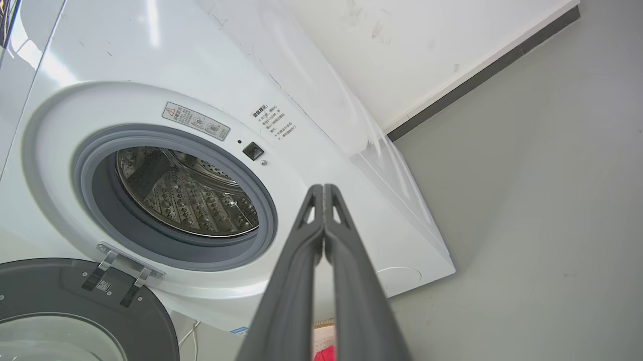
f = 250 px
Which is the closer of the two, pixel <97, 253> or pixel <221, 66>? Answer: Pixel <221, 66>.
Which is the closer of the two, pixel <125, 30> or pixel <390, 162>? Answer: Pixel <125, 30>.
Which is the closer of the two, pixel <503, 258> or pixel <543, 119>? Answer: Pixel <503, 258>.
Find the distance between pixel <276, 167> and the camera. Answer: Approximately 36.5 centimeters.
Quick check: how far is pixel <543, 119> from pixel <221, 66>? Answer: Approximately 75.8 centimeters.
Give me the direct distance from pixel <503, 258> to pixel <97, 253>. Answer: Approximately 82.7 centimeters.
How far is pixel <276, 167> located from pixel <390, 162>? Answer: Approximately 32.6 centimeters.
